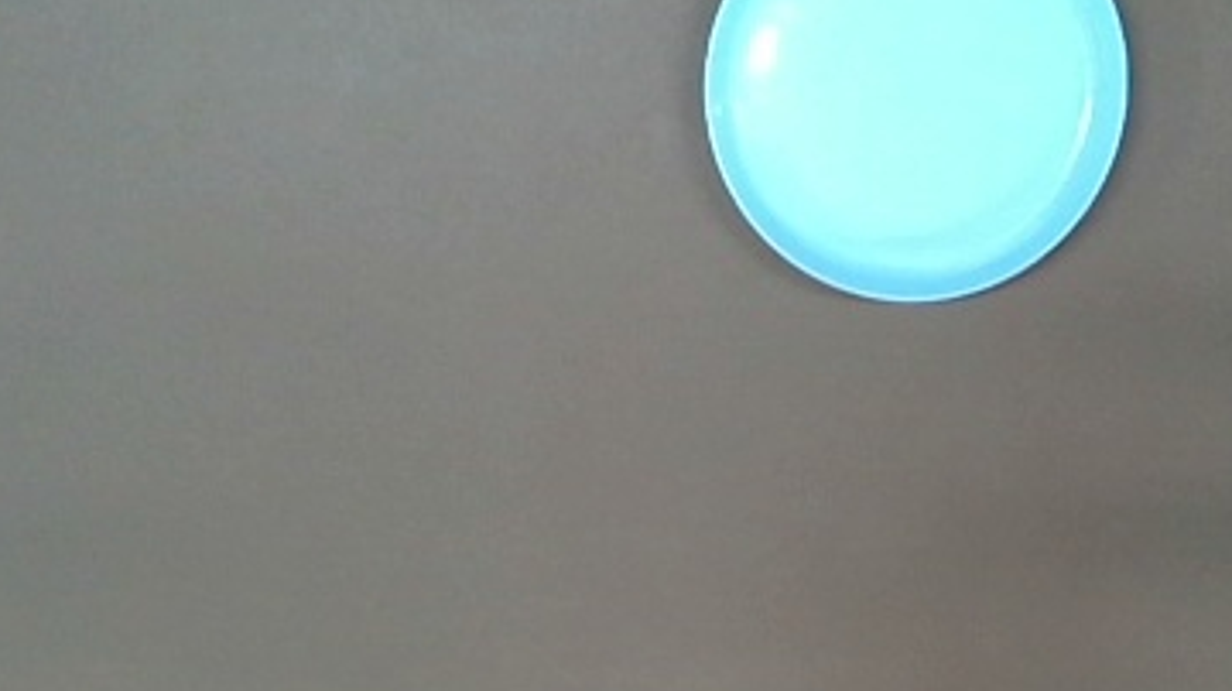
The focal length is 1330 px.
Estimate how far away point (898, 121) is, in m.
0.598
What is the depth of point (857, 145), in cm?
60.0
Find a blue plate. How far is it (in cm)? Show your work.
Pixel: (915, 59)
Edge pixels: (706, 83), (1127, 83)
Apparent span = 1127 − 706 = 421 px
Physical span ≈ 18.6 cm
Distance from the camera = focal length × physical span / apparent span = 1330 × 18.6 / 421 = 58.8 cm
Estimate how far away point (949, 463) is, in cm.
63.9
